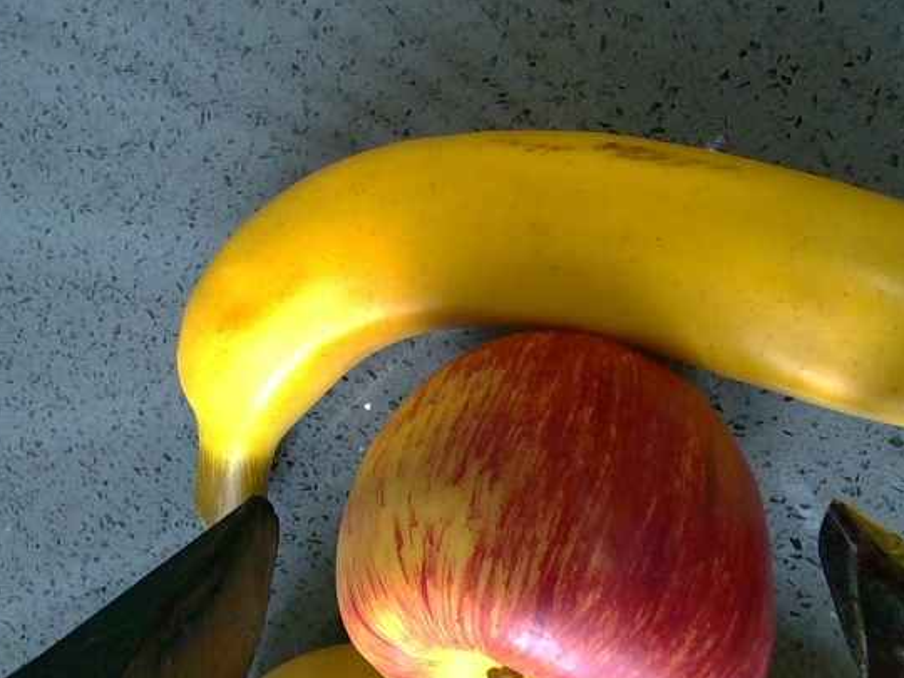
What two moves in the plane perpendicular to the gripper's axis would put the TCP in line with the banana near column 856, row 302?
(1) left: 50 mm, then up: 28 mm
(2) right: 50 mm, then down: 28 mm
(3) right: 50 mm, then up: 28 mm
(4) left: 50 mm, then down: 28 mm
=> (3) right: 50 mm, then up: 28 mm
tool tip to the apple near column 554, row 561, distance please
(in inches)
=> 0.6 in
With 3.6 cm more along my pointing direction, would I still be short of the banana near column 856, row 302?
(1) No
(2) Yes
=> (1) No
